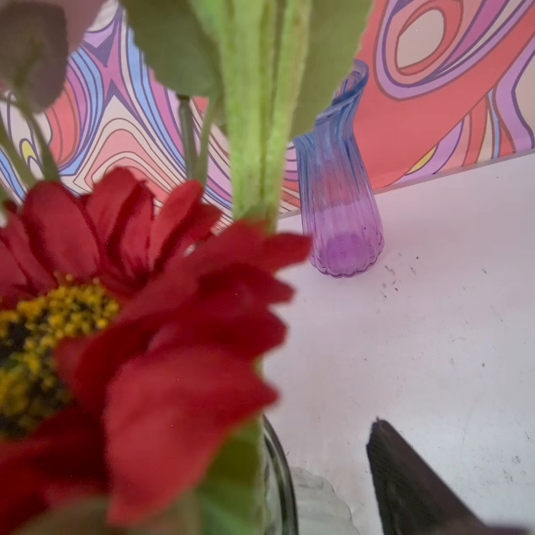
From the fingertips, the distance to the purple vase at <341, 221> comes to 299 millimeters.
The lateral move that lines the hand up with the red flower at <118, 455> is 20 millimeters left.
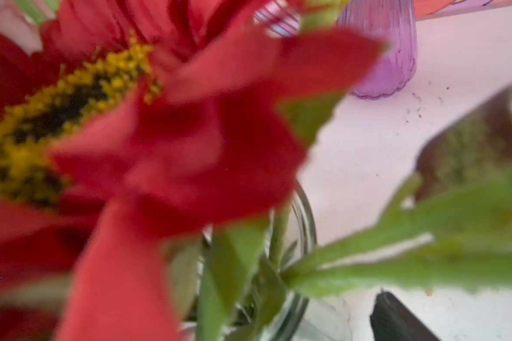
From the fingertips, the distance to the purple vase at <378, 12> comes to 329 millimeters.
